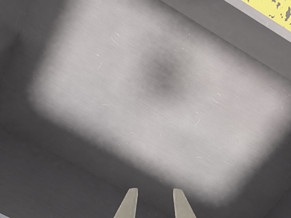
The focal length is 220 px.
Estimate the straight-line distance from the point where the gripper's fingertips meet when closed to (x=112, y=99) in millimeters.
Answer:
123

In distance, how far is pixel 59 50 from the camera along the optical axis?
20.7cm

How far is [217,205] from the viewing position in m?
0.235

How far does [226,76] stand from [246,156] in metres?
0.087

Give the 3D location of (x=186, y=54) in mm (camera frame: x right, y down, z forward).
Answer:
(38, -50, 198)

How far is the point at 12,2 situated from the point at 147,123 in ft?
0.507

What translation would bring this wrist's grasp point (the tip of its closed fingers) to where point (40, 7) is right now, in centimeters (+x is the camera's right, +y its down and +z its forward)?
(-10.0, -13.5, 9.0)

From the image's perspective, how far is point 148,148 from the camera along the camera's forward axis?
225mm

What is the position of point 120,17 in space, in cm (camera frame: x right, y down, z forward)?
(-2.2, -8.3, 19.5)

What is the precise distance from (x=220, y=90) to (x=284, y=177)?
0.381 feet

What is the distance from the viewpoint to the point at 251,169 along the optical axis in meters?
0.221

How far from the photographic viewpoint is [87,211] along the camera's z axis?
0.626 ft

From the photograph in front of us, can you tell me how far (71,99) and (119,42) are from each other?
75mm

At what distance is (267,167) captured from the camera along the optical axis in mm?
219

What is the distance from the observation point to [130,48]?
20.1cm

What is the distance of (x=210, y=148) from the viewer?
0.719 ft

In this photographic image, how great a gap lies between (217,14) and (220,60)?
67mm

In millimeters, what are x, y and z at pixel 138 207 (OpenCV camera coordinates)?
(-7, 104, 227)

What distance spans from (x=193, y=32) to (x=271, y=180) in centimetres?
17.2

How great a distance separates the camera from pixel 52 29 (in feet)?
0.666
